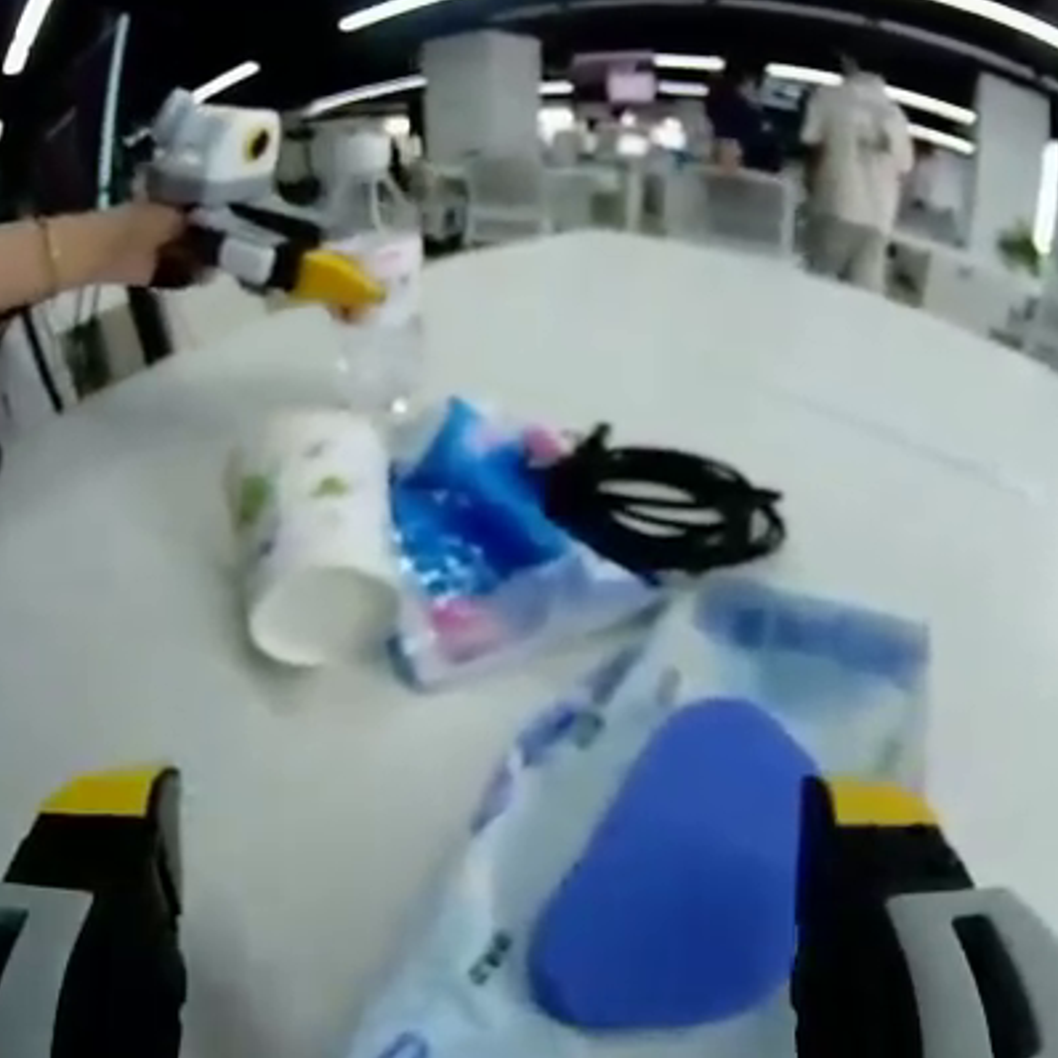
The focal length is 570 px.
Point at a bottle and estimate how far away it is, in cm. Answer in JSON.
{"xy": [368, 213], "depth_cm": 28.3}
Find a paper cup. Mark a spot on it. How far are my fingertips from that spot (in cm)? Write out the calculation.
Where the fingertips would meet: pixel (529, 763), depth ≈ 12.8 cm
Paper cup: pixel (309, 482), depth ≈ 18.9 cm
Forward = object depth − fingertip depth = 18.9 − 12.8 = 6.1 cm
Right of the fingertips ≈ -7.1 cm
Down from the fingertips ≈ -7.3 cm
Straight-line distance = √(forward² + right² + down²) = √(6.1² + (-7.1)² + (-7.3)²) = 11.9 cm
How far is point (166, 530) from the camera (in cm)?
27.2
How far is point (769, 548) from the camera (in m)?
0.21
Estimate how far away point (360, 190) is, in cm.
27.5
